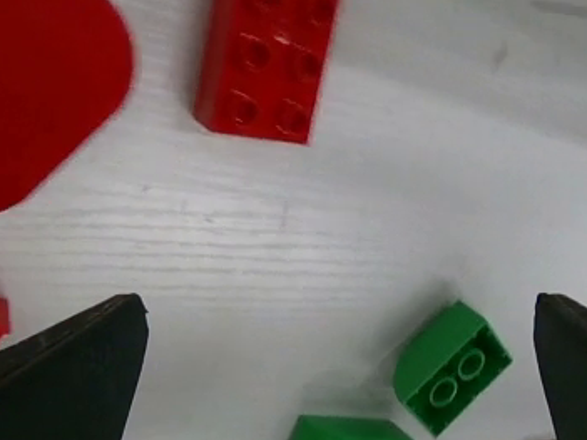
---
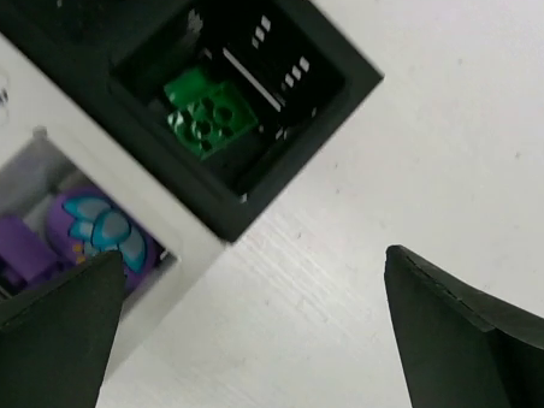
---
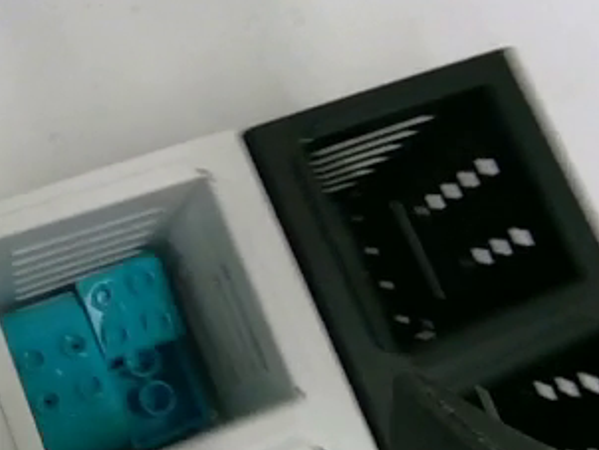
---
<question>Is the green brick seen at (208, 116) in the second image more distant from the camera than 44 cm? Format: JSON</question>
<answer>{"value": false}</answer>
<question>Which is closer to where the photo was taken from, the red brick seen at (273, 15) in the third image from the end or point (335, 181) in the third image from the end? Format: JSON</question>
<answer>{"value": "red brick seen at (273, 15) in the third image from the end"}</answer>
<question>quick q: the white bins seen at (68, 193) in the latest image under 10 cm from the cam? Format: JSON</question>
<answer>{"value": false}</answer>
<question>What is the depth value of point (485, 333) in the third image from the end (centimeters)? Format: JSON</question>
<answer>{"value_cm": 26.0}</answer>
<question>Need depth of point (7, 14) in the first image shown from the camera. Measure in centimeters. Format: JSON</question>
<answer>{"value_cm": 14.9}</answer>
